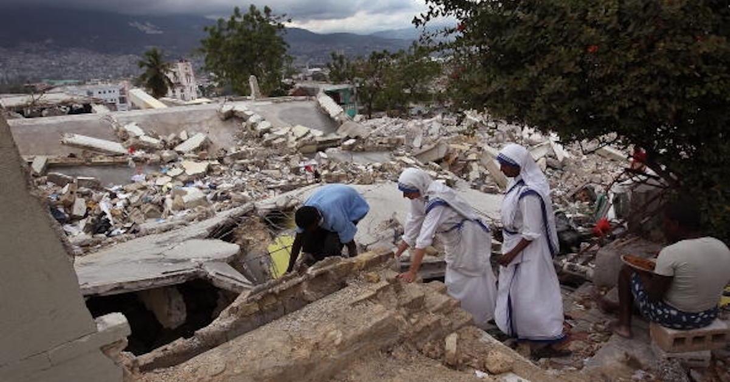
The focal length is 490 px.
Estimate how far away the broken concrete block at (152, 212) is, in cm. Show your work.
Endpoints: (140, 211), (161, 211)
True size ≈ 30.4 cm
Size in the image = 161 − 140 = 21 px
Depth = focal length × true size / size in the image = 490 × 30.4 / 21 = 709.3 cm
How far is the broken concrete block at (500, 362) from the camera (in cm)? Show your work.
Endpoints: (483, 362), (513, 362)
True size ≈ 17.3 cm
Size in the image = 513 − 483 = 30 px
Depth = focal length × true size / size in the image = 490 × 17.3 / 30 = 282.6 cm
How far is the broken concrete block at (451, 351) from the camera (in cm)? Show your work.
Endpoints: (452, 332), (452, 366)
True size ≈ 20.5 cm
Size in the image = 366 − 332 = 34 px
Depth = focal length × true size / size in the image = 490 × 20.5 / 34 = 295.4 cm
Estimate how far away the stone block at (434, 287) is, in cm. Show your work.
Endpoints: (424, 282), (447, 292)
True size ≈ 17.9 cm
Size in the image = √((447 − 424)² + (292 − 282)²) = 25 px
Depth = focal length × true size / size in the image = 490 × 17.9 / 25 = 350.8 cm
